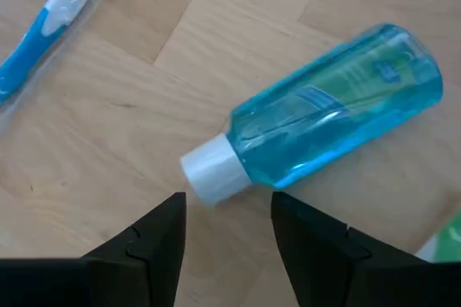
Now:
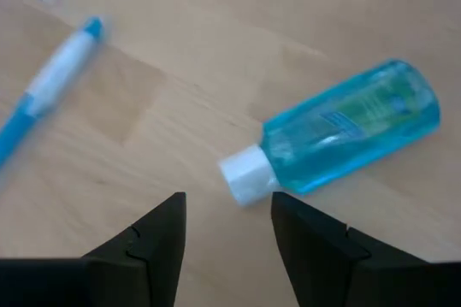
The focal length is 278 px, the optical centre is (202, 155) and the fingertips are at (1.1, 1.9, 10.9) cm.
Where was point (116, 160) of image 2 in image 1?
[146, 81]
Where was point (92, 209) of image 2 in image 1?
[119, 136]
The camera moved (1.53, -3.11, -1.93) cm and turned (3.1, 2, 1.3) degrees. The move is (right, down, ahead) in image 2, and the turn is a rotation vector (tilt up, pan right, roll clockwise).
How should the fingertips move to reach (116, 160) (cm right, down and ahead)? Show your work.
In image 1: (146, 81)
Lens distortion: small
Corrected for the turn = (146, 81) rotated by (-3.1, -2, -1.3) degrees = (135, 98)
Disparity in y = 98 - 160 = -62 px
Pixels from centre = 98 - 155 = -57 px
Depth = (focal length * move down - pixels from centre * move ahead) / disparity = (278 * (-3.11) - (-57) * (-1.93)) / (-62) = (-864.58 - 110.01) / (-62) = -974.59 / (-62) = 15.7 cm
Right of the camera = (x - centre x) * depth / focal length = (116 - 202) * 15.7 / 278 = -4.9 cm
Down from the camera = (y - centre y) * depth / focal length = (160 - 155) * 15.7 / 278 = 0.3 cm
Offset = (right, down, depth) - fingertips = (-4.9, 0.3, 15.7) - (1.1, 1.9, 10.9) = (-6.0, -1.6, 4.8) cm
Would closing now pinch that exact spot? no
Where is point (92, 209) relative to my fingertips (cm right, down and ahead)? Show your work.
In image 1: (119, 136)
Lens distortion: small
Corrected for the turn = (119, 136) rotated by (-3.1, -2, -1.3) degrees = (108, 153)
Disparity in y = 153 - 209 = -56 px
Pixels from centre = 153 - 155 = -2 px
Depth = (focal length * move down - pixels from centre * move ahead) / disparity = (278 * (-3.11) - (-2) * (-1.93)) / (-56) = (-864.58 - 3.86) / (-56) = -868.44 / (-56) = 15.5 cm
Right of the camera = (x - centre x) * depth / focal length = (92 - 202) * 15.5 / 278 = -6.1 cm
Down from the camera = (y - centre y) * depth / focal length = (209 - 155) * 15.5 / 278 = 3.0 cm
Offset = (right, down, depth) - fingertips = (-6.1, 3.0, 15.5) - (1.1, 1.9, 10.9) = (-7.2, 1.1, 4.6) cm
Would closing now pinch that exact spot? no
